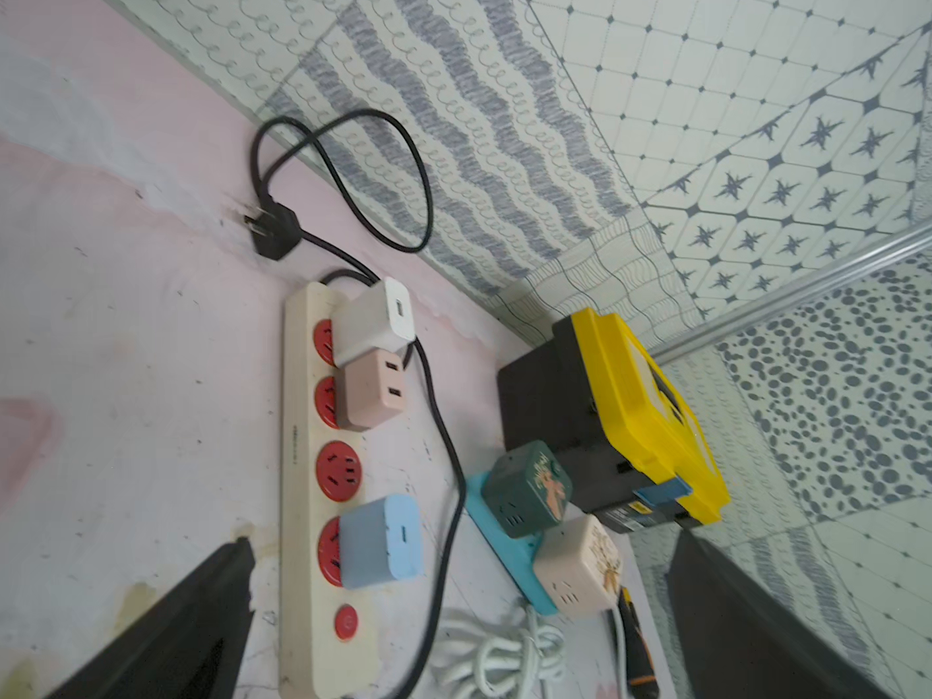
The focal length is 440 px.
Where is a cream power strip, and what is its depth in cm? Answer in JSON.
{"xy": [330, 663], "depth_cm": 24.0}
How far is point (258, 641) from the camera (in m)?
0.24
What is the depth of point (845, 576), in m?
0.63
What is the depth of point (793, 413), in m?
0.75
